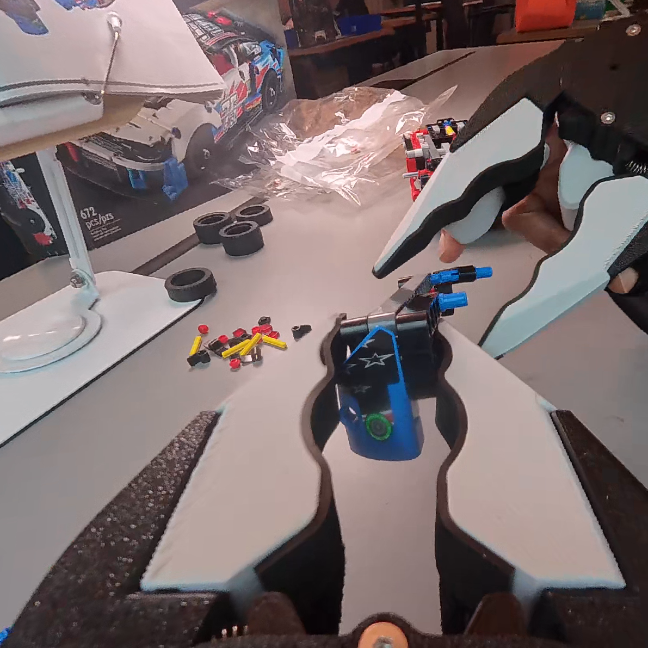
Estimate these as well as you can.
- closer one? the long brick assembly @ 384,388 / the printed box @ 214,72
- The long brick assembly
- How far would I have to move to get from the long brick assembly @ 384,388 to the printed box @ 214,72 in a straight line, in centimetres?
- Approximately 47.8 centimetres
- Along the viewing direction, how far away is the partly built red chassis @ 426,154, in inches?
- Approximately 18.8 inches
